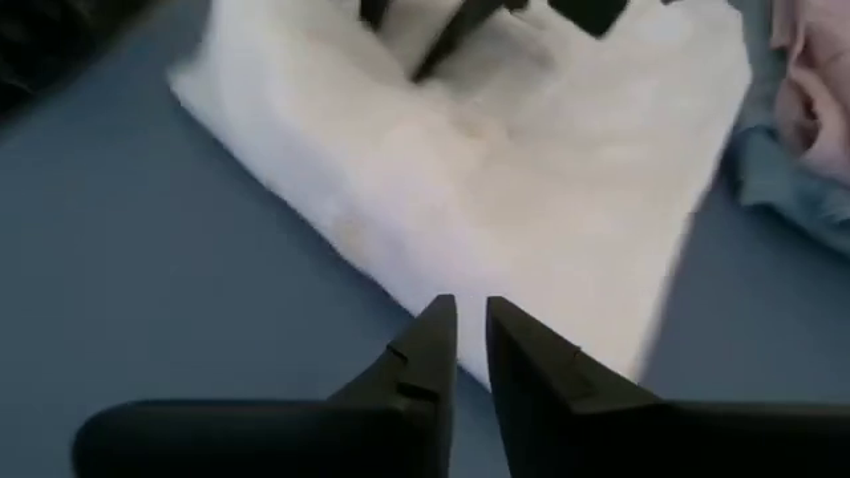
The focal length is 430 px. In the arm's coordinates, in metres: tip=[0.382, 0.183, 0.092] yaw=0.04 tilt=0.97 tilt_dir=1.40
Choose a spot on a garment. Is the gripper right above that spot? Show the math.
Garment: at (784, 187)
Spot straight below the gripper: (391, 394)
Offset right in the picture ≈ 0.272 m
Offset up in the picture ≈ 0.154 m
Picture right, in the arm's axes = (cos(yaw), sin(yaw)) = (cos(0.04), sin(0.04)) = (0.999, 0.040)
Picture up, in the arm's axes = (-sin(yaw), cos(yaw)) = (-0.040, 0.999)
Move = offset right × picture right + offset up × picture up = 0.272 × (0.999, 0.040) + 0.154 × (-0.040, 0.999) = (0.266, 0.165) m
New position = tip + move = (0.382, 0.183) + (0.266, 0.165) = (0.648, 0.348) m
Length of the move = √(0.266² + 0.165²) = 0.313 m
Lined up (within 0.02 m)? 0.313 ≥ 0.02, so no
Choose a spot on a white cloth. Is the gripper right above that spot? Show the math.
White cloth: at (502, 181)
Spot straight below the gripper: (391, 394)
Offset right in the picture ≈ 0.054 m
Offset up in the picture ≈ 0.114 m
Picture right, in the arm's axes = (cos(yaw), sin(yaw)) = (cos(0.04), sin(0.04)) = (0.999, 0.040)
Picture up, in the arm's axes = (-sin(yaw), cos(yaw)) = (-0.040, 0.999)
Move = offset right × picture right + offset up × picture up = 0.054 × (0.999, 0.040) + 0.114 × (-0.040, 0.999) = (0.049, 0.116) m
New position = tip + move = (0.382, 0.183) + (0.049, 0.116) = (0.431, 0.299) m
Length of the move = √(0.049² + 0.116²) = 0.126 m
Lined up (within 0.02 m)? 0.126 ≥ 0.02, so no
